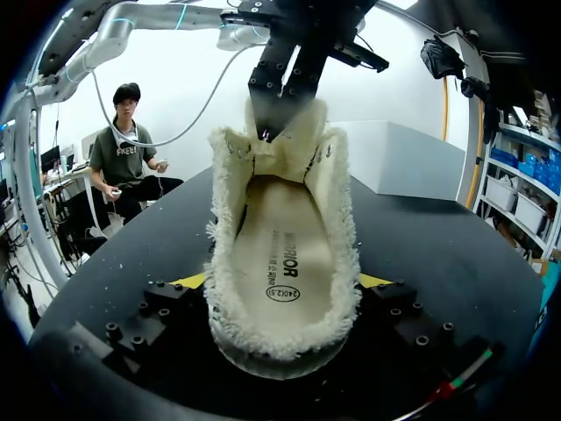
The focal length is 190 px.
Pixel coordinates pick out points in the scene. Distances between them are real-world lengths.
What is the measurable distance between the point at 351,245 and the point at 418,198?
0.359 metres

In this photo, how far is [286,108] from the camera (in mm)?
111

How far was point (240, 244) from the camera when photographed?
0.434 feet

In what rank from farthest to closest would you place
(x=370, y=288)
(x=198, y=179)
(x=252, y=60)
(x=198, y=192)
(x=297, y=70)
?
1. (x=252, y=60)
2. (x=198, y=179)
3. (x=198, y=192)
4. (x=297, y=70)
5. (x=370, y=288)

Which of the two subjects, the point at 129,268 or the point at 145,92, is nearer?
the point at 129,268

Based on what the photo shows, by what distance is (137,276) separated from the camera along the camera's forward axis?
10.7cm

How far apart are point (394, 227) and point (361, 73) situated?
1.641 metres

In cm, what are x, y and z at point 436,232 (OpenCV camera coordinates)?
(21.7, 3.3, 19.2)

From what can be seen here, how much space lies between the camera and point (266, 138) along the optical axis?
0.115m

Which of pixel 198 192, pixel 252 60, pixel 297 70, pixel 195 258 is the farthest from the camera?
pixel 252 60

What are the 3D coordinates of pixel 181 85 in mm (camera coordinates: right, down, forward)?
(-916, -1131, 1218)

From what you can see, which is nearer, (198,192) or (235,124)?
(198,192)

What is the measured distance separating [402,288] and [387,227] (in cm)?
15.9

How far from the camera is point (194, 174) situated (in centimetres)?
161.2

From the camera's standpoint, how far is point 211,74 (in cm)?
120.3

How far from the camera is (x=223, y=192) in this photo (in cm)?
10.0

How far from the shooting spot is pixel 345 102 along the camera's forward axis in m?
1.307

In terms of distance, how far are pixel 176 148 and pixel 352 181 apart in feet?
5.548

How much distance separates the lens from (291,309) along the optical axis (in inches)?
3.35

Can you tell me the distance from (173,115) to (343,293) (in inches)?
73.86

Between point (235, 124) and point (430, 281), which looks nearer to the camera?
point (430, 281)

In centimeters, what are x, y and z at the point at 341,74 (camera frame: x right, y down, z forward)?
(50.1, -113.8, 120.2)

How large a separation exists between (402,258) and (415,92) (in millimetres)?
1960
